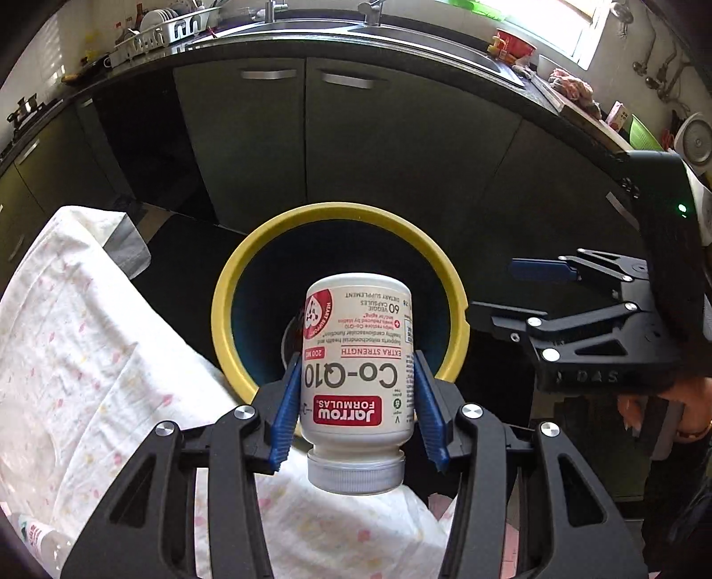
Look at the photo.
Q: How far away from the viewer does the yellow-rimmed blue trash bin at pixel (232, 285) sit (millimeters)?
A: Around 233 millimeters.
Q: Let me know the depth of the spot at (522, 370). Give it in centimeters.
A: 84.9 centimeters, roughly.
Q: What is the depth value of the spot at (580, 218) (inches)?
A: Depth: 16.4 inches.
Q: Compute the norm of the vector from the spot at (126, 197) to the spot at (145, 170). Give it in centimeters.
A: The distance is about 45.5 centimeters.
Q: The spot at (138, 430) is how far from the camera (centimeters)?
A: It's roughly 12.1 centimeters from the lens.
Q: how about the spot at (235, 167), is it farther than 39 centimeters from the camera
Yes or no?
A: yes
